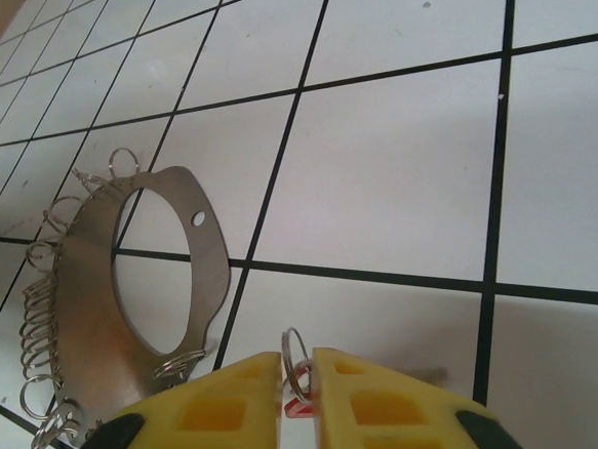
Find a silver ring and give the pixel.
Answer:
(288, 362)

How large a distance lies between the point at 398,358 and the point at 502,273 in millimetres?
44

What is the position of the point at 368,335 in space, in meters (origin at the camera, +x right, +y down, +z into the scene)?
(0.025, 0.039, 0.144)

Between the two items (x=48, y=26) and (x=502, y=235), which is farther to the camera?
(x=48, y=26)

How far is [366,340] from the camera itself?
5.65 inches

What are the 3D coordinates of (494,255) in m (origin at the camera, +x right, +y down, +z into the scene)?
(0.065, 0.010, 0.135)

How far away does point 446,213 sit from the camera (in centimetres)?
15.0

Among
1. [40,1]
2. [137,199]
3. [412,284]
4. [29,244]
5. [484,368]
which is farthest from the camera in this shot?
[40,1]

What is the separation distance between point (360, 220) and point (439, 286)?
0.04 metres

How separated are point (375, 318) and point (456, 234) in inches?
1.63

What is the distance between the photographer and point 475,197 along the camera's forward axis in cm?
14.7

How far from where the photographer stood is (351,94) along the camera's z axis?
19.9 cm

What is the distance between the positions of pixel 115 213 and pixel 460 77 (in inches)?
8.11

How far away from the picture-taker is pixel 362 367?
0.263ft

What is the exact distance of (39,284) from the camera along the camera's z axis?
25.6 cm

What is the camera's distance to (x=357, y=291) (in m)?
0.15

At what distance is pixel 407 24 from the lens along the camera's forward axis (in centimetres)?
20.1

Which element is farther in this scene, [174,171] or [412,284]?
[174,171]
